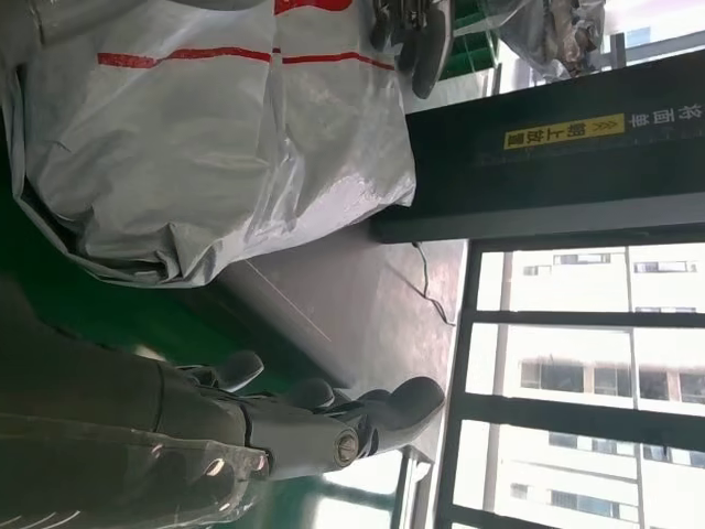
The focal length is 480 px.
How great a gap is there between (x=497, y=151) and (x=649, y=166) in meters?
0.113

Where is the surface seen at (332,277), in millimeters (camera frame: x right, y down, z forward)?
(-17, 10, 386)

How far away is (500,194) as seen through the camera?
400mm

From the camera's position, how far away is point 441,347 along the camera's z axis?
731 millimetres

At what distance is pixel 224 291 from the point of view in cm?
29.7

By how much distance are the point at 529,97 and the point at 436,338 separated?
383 millimetres

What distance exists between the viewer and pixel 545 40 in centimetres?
45.5

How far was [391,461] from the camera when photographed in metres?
0.688

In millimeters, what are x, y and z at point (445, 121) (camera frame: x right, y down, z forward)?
(89, -138, 469)

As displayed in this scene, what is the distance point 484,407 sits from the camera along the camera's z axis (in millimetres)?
3170

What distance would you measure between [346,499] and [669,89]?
0.529m

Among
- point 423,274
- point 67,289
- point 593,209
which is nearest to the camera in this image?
point 67,289

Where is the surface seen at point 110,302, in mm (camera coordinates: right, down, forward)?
(-161, 25, 302)

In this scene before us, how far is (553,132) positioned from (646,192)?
9.2 cm

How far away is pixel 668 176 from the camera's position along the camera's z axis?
1.140ft

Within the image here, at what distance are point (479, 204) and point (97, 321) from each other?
0.305 metres

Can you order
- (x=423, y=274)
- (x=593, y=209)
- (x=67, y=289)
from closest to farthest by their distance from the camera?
(x=67, y=289) → (x=593, y=209) → (x=423, y=274)

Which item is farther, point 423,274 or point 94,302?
point 423,274

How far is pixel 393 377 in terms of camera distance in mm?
572

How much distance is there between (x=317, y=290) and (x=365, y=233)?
9.7cm

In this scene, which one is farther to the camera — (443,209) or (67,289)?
(443,209)

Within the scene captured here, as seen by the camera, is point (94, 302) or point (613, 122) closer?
point (94, 302)

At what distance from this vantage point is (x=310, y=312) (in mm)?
355
